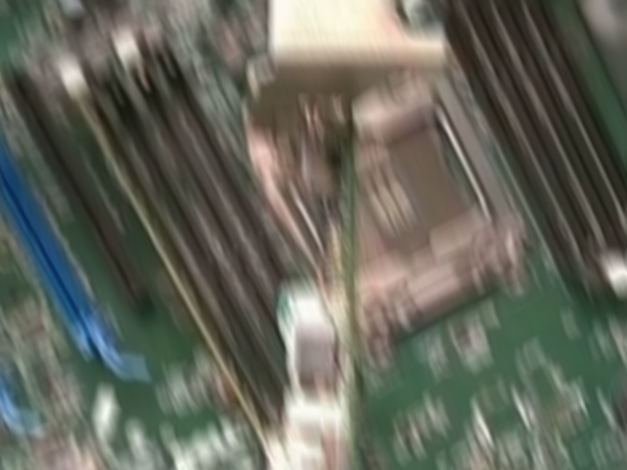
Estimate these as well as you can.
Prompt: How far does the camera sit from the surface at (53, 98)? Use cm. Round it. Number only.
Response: 30

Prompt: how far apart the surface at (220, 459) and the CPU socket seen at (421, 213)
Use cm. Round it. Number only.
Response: 12

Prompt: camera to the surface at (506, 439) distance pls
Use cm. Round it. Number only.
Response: 33

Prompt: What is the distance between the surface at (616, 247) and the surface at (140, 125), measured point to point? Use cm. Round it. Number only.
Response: 17

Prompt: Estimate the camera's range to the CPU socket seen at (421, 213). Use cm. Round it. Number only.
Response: 32

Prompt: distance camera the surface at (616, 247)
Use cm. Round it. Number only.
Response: 32

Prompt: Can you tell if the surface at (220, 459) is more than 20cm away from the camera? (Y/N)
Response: Y.

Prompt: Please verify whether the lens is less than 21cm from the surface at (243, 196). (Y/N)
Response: N.

